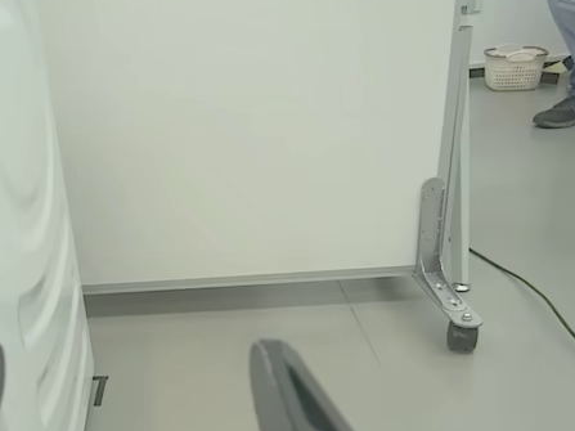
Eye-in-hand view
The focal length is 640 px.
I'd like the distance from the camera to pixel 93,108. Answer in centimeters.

100.8 centimeters

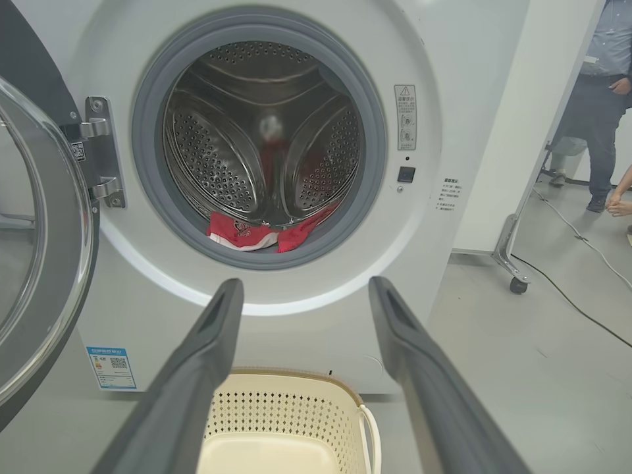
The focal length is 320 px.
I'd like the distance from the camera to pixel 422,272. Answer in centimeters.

51.1 centimeters

